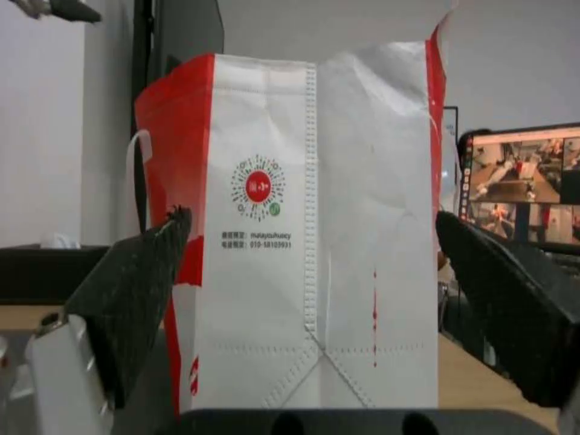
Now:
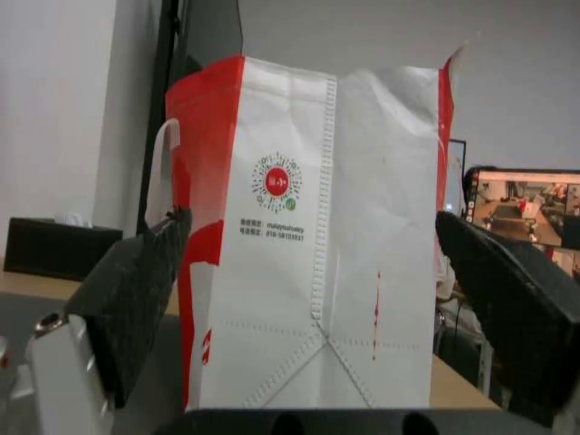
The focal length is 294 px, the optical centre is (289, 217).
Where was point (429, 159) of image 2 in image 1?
[421, 142]
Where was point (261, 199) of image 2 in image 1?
[242, 208]
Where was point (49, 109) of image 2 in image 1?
[25, 129]
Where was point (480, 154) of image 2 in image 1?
[472, 118]
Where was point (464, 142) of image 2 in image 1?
[455, 108]
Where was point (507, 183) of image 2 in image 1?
[502, 145]
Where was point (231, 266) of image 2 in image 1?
[215, 284]
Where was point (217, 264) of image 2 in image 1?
[199, 284]
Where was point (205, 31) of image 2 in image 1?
[182, 27]
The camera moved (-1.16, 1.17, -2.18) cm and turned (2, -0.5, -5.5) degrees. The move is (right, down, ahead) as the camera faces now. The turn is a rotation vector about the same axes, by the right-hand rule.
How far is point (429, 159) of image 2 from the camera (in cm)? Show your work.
Match in image 1: (421, 142)
Lens distortion: small, but non-square pixels can throw off triangulation
Depth ≈ 27.3 cm
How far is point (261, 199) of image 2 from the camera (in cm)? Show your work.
Match in image 1: (242, 208)
Lens distortion: small
With the camera's turn undone = (242, 208) rotated by (-2, 0.5, 5.5) degrees = (245, 214)
Shift in x = 245 − 261 = -16 px
Pixels from centre = 245 − 289 = -44 px
Depth = (focal length × move right − pixels from centre × move ahead) ÷ shift = (294 × (-1.16) − (-44) × (-2.18)) ÷ (-16) = (-341.04 − 95.92) ÷ (-16) = -436.96 ÷ (-16) = 27.3 cm
